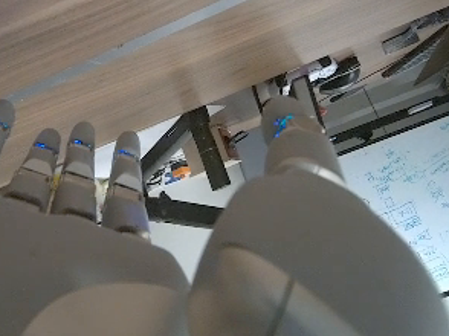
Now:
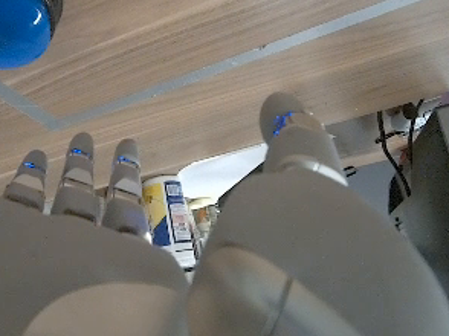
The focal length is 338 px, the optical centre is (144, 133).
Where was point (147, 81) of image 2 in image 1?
[8, 87]
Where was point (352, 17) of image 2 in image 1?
[198, 14]
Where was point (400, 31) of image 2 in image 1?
[245, 22]
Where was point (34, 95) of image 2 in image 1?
out of view
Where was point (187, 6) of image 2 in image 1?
[25, 15]
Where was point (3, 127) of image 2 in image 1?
out of view
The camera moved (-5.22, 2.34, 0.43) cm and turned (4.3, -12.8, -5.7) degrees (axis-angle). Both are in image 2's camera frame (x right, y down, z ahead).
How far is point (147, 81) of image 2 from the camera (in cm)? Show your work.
Match in image 1: (8, 87)
Lens distortion: small
With the camera's turn undone = (8, 87) rotated by (-4.3, 12.8, 5.7) degrees = (94, 106)
Shift in x = 94 - 147 = -53 px
Pixels from centre = 94 - 144 = -50 px
Depth = (focal length * move right - pixels from centre * move ahead) / shift = (338 * (-5.22) - (-50) * 0.43) / (-53) = (-1764.36 - (-21.5)) / (-53) = -1742.86 / (-53) = 32.9 cm
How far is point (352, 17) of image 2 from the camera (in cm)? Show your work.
Match in image 1: (198, 14)
Lens distortion: small, but non-square pixels can throw off triangulation
Estimated depth: about 28.9 cm
